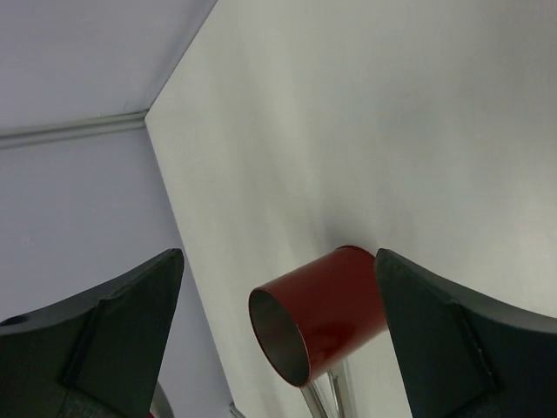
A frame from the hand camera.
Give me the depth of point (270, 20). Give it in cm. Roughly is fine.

32 cm

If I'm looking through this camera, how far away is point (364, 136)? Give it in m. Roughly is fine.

0.26 m

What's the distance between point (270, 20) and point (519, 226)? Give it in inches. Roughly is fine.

11 in

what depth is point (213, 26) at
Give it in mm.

400 mm

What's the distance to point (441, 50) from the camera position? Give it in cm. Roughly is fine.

20 cm

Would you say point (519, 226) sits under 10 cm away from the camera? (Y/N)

N

